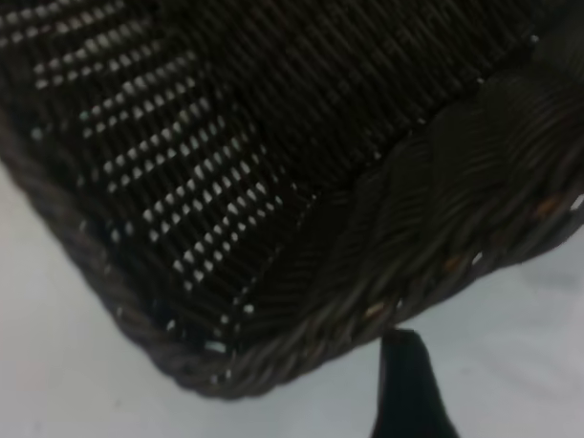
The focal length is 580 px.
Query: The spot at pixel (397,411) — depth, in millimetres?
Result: It's roughly 93 millimetres from the lens.
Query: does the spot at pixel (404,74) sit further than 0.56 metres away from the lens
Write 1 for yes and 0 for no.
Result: 0
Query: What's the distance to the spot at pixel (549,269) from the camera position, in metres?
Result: Approximately 0.232 metres.
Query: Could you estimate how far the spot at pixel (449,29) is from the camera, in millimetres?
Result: Roughly 226 millimetres.
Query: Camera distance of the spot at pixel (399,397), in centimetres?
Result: I'd say 9.7 centimetres.
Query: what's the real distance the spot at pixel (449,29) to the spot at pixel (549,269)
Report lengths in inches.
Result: About 4.0 inches.
